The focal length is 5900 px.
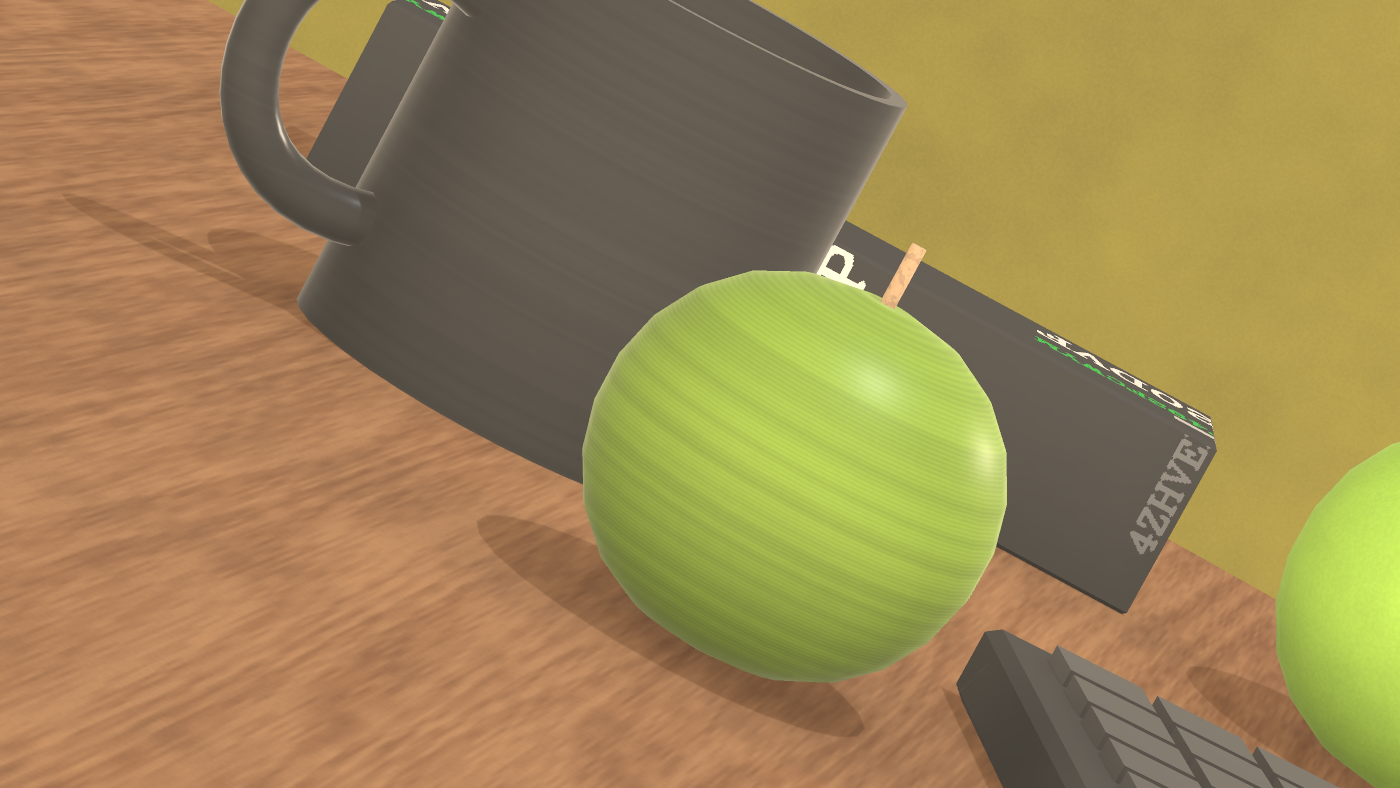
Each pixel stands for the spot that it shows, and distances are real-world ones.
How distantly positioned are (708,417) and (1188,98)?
675 millimetres

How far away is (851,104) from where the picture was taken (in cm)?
98.5

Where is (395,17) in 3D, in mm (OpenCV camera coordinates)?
(-59, -73, 1140)

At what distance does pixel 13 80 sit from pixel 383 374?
0.13m

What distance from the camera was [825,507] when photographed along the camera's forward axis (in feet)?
2.87

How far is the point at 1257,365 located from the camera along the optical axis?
5.048 feet

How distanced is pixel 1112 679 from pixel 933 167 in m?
0.59

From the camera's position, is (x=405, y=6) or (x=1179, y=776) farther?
(x=405, y=6)

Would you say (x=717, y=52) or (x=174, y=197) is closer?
(x=717, y=52)

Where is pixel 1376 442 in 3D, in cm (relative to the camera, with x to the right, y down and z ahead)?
(17.6, 1.3, 153.5)

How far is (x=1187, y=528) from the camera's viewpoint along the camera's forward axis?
1545 mm

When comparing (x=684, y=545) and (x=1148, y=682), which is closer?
(x=684, y=545)

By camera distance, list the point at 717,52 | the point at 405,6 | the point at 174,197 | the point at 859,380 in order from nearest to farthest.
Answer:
the point at 859,380 → the point at 717,52 → the point at 174,197 → the point at 405,6

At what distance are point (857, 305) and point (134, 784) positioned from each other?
24.5 cm

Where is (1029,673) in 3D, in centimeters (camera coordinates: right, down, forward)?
(5.3, 4.5, 94.9)

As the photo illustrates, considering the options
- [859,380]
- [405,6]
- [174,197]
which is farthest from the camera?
[405,6]

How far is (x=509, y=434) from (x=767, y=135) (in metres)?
0.07

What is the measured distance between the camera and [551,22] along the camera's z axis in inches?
38.49

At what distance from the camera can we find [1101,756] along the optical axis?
2.991ft

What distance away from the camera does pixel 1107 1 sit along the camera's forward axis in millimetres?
1538

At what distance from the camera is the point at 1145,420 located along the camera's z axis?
114.2 cm

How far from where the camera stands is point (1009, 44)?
1544 millimetres

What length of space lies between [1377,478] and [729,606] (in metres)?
0.24
